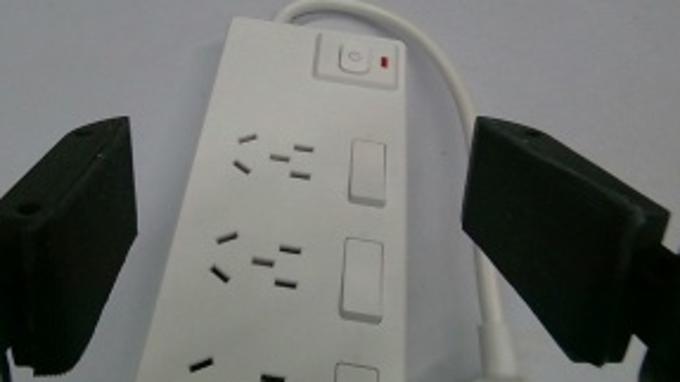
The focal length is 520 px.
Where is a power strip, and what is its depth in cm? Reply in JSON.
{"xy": [276, 342], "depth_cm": 17.0}
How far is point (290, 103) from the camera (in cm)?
22.3
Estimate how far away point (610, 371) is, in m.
0.20
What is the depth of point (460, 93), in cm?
22.9
